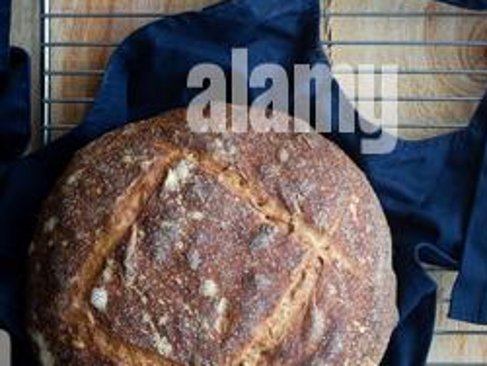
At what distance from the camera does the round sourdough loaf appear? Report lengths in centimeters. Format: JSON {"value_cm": 95.1}
